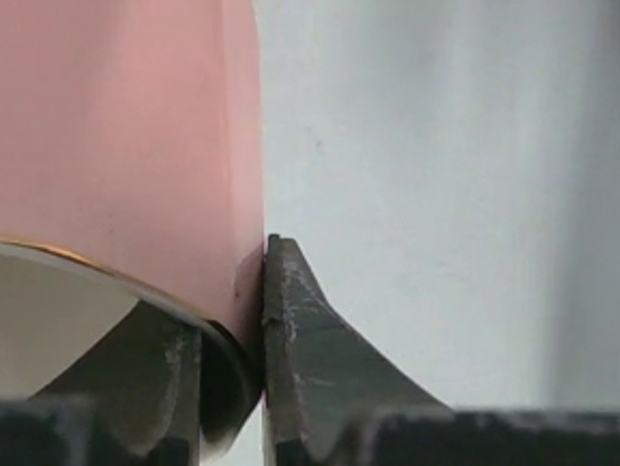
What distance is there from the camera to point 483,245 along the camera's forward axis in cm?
45.1

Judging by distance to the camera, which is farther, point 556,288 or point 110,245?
point 556,288

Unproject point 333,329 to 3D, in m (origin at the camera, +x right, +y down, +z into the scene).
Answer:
(0.003, 0.011, 0.103)

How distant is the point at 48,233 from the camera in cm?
9.7

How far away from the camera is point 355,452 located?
0.036 m

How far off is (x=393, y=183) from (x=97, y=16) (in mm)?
285

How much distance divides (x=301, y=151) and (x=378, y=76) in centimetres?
4.8

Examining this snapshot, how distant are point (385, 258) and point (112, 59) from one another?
0.307 meters

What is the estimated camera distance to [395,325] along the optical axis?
442mm

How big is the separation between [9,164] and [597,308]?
0.476 metres

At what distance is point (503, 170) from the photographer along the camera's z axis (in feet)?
1.427

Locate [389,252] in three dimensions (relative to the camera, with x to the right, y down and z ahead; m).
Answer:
(0.038, 0.009, 0.418)

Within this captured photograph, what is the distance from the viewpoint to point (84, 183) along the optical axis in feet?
0.341

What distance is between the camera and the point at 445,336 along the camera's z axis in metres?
0.465

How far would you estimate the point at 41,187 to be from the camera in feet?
0.329

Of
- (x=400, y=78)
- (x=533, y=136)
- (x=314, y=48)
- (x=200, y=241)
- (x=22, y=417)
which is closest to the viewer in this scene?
(x=22, y=417)

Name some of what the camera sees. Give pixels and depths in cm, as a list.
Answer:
- pink mug (28, 89): 10.9 cm

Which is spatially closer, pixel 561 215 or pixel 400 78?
pixel 400 78
